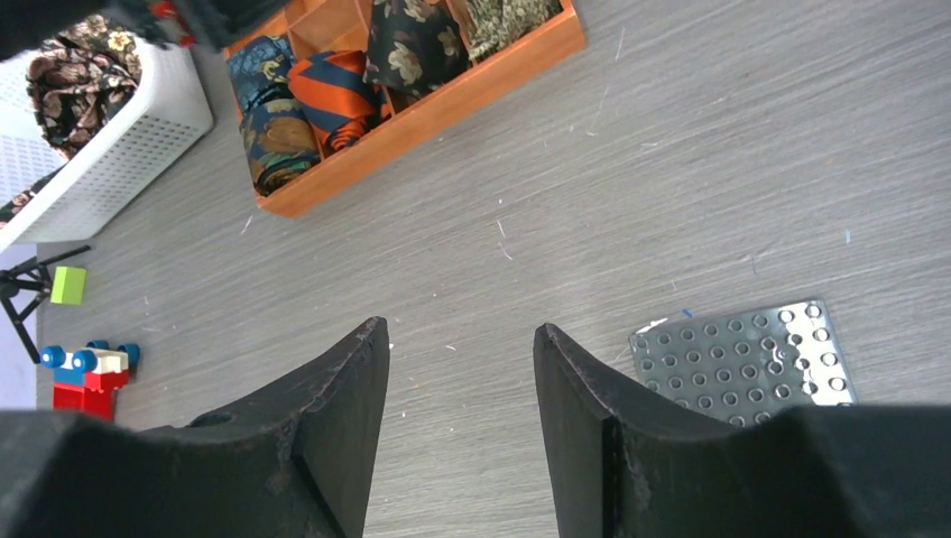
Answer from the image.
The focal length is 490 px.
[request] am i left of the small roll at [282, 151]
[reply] no
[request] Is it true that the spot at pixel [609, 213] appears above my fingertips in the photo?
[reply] yes
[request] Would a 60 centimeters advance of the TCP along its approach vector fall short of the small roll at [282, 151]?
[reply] no
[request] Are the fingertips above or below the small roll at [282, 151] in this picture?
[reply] below
